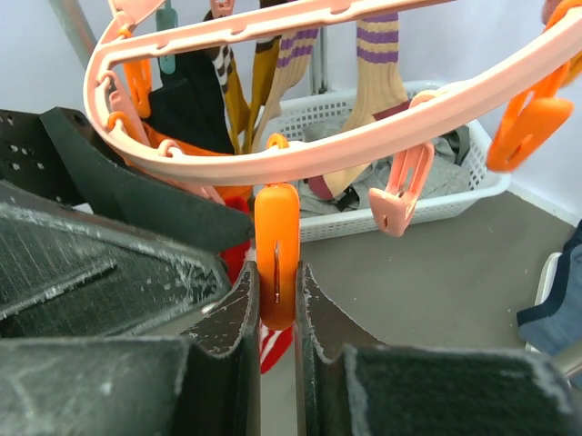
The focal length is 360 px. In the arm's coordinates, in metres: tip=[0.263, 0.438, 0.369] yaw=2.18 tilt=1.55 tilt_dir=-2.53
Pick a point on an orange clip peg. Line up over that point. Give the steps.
Orange clip peg: pixel (277, 246)
Going straight down, the gripper lands at: (281, 269)
Offset right in the image ≈ 0.001 m
Offset up in the image ≈ -0.006 m (measured in the arm's xy plane; from this camera angle, the point appears above the landing spot)
Image right, in the arm's axes = (cos(yaw), sin(yaw)) = (cos(2.18), sin(2.18)) = (-0.572, 0.820)
Image up, in the arm's axes = (-sin(yaw), cos(yaw)) = (-0.820, -0.572)
Move = offset right × image right + offset up × image up = 0.001 × (-0.572, 0.820) + (-0.006) × (-0.820, -0.572) = (0.004, 0.004) m
New position = tip + move = (0.263, 0.438) + (0.004, 0.004) = (0.267, 0.442) m
Distance to move = √(0.004² + 0.004²) = 0.006 m
Lined up to begin with (within 0.02 m)? 0.006 < 0.02, so yes
